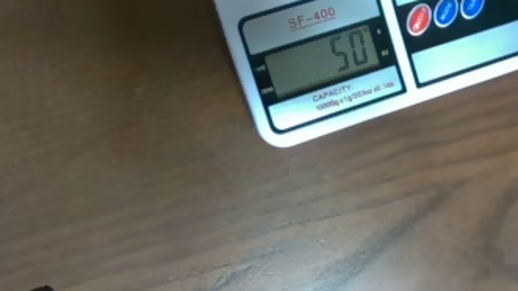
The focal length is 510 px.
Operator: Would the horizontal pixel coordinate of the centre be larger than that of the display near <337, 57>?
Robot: no
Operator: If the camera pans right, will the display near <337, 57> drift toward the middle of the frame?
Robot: yes
